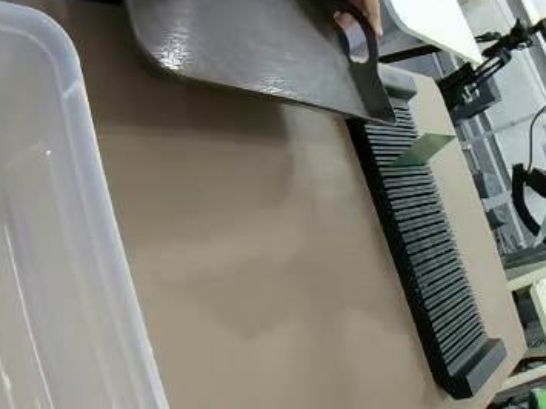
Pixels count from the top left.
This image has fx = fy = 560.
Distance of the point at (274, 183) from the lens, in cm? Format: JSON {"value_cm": 58.9}
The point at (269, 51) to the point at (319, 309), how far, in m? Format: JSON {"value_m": 0.268}
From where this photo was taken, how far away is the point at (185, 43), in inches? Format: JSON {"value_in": 17.6}
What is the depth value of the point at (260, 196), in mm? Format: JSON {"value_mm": 565}
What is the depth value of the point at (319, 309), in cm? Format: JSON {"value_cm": 57.0}
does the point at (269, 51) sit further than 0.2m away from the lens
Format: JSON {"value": true}
